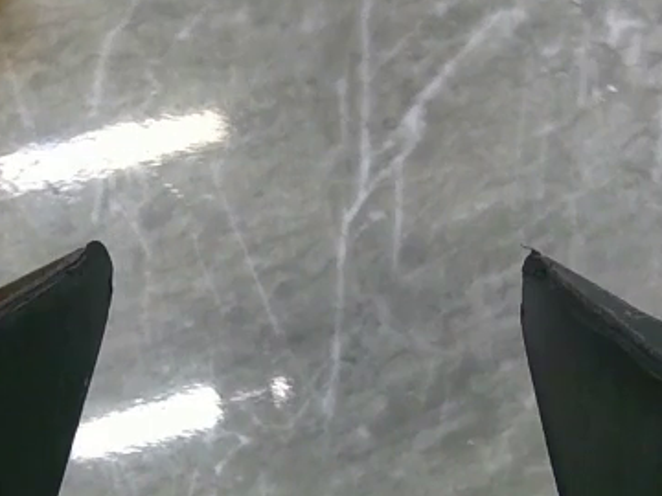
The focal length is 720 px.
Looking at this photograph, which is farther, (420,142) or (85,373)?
(420,142)

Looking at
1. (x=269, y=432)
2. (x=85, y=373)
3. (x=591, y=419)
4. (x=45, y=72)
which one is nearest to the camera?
(x=591, y=419)

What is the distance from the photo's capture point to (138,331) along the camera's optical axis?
382mm

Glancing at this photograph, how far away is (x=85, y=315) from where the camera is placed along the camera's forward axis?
0.453 ft

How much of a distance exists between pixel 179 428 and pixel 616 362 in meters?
0.323

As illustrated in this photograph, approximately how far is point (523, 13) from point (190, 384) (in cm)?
27.6

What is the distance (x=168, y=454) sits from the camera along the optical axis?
15.30 inches

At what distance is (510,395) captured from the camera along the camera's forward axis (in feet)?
1.350

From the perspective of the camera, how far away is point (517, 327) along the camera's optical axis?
41.0cm

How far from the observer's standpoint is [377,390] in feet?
1.316

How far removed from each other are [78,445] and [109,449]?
0.052 ft

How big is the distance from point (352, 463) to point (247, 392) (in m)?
0.070

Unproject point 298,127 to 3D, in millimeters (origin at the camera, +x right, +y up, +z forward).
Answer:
(-17, 65, 386)

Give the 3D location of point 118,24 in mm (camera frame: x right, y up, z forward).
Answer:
(-112, 118, 371)

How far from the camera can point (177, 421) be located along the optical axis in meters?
0.388

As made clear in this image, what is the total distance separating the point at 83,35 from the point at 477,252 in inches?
9.54

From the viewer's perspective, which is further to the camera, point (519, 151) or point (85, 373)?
point (519, 151)

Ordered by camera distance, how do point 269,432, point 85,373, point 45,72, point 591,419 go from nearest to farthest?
point 591,419 → point 85,373 → point 45,72 → point 269,432

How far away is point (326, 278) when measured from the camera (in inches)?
15.50

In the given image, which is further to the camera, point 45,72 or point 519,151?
point 519,151

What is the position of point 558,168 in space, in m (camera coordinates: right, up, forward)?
(0.130, 0.046, 0.407)

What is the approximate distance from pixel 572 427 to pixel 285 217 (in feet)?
0.923

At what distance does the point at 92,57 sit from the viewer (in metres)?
0.370
